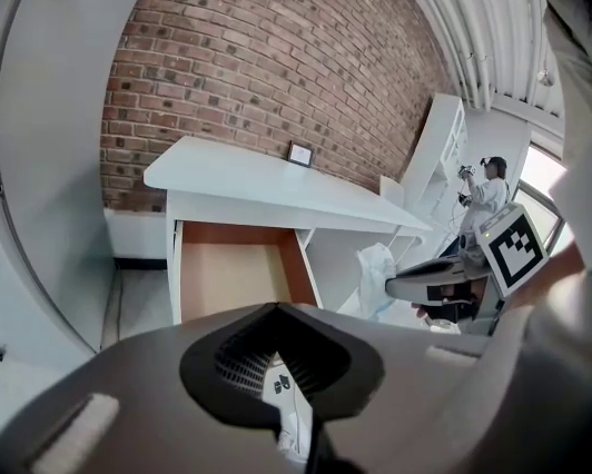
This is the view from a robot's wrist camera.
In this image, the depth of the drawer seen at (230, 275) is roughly 15.2 in.
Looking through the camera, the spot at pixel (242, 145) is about 26.6 in away.
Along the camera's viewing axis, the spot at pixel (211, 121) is 21.5 in out.
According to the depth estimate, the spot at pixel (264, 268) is 17.5 in from the camera.
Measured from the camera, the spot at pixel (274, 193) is 9.9 in away.
